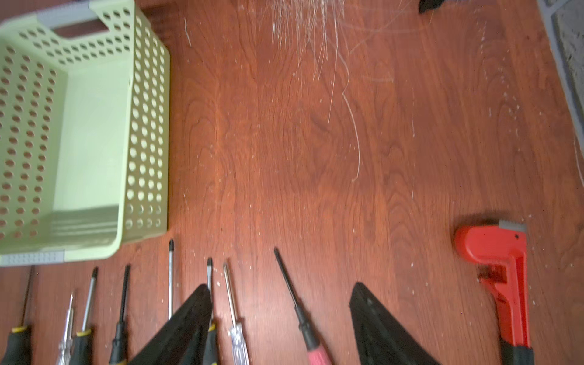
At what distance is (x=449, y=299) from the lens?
22.5cm

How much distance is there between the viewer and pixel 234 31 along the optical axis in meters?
0.318

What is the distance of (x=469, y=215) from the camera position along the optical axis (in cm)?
23.6

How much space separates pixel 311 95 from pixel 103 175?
0.329 meters

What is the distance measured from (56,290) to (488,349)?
1.808 ft

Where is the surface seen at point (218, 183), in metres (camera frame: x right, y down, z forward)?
(-0.093, 0.004, 0.285)

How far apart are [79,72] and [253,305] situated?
44.6 cm

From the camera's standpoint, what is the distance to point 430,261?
0.234m

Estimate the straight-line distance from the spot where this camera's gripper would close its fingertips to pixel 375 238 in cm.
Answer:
18.7

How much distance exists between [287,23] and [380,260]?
0.333 metres

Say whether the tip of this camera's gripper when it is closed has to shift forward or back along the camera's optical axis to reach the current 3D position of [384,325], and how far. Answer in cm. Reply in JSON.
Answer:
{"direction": "back", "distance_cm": 2.7}

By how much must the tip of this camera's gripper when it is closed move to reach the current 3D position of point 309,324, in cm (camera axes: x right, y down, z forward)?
(2.7, 10.3, 14.0)

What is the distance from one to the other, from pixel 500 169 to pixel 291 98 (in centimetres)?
26.7

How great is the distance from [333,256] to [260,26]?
32.7 centimetres

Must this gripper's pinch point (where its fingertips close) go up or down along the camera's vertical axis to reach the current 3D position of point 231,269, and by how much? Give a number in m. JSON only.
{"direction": "down", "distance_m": 0.057}

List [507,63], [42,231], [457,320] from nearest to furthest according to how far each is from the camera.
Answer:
[457,320]
[507,63]
[42,231]

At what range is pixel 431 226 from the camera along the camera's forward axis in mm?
240

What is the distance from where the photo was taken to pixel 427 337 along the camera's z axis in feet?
0.735

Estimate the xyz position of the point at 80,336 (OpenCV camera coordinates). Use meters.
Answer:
(-0.267, 0.190, 0.266)

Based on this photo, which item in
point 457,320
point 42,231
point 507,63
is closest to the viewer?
point 457,320

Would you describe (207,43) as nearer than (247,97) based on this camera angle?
No

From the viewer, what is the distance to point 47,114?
303 millimetres

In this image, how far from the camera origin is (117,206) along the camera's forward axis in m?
0.299

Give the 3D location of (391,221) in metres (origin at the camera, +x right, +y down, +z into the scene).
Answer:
(0.128, 0.046, 0.247)

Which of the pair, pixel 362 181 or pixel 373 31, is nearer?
pixel 362 181

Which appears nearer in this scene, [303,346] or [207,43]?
[303,346]

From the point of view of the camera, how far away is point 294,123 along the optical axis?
28.3 centimetres
